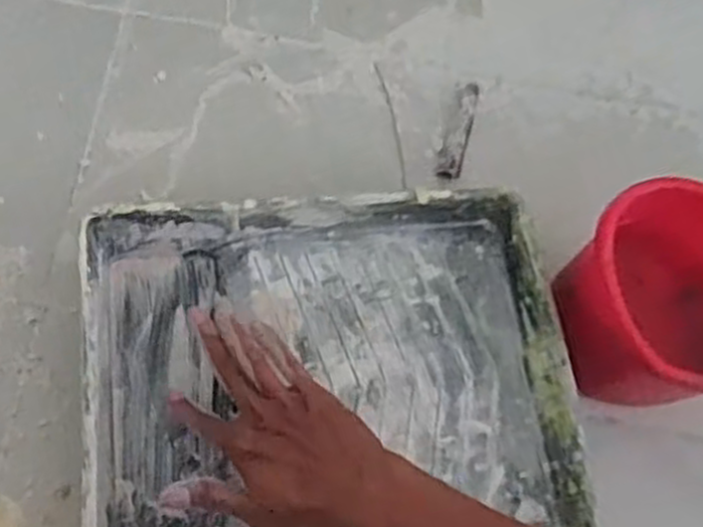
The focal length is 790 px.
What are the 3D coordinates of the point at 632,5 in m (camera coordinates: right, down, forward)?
(0.242, -0.233, 0.827)

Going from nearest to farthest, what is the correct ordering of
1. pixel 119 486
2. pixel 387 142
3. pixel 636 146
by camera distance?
pixel 119 486
pixel 387 142
pixel 636 146

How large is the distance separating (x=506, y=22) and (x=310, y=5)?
18.2 cm

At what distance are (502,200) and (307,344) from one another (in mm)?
185

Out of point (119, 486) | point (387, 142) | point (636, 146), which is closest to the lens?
point (119, 486)

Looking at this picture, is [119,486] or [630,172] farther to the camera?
[630,172]

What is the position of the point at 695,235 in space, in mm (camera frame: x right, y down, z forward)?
(231, -17, 640)

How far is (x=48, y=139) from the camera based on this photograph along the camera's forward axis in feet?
2.158

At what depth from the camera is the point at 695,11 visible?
0.837m

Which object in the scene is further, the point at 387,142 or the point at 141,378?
the point at 387,142

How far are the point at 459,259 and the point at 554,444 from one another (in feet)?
0.504

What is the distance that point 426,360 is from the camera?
24.34 inches

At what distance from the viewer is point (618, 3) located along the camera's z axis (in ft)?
2.704

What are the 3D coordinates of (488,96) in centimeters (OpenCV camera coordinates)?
(11.4, -14.9, 78.3)

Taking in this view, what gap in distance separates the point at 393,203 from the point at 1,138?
33.6cm

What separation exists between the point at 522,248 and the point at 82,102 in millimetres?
386

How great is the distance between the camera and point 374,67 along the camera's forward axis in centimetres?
76.8

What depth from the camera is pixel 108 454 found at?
0.563 metres

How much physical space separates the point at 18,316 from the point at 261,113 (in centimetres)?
27.9

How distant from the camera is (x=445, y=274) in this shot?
0.649 m

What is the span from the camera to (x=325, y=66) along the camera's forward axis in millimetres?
757

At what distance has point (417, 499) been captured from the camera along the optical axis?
0.458 metres
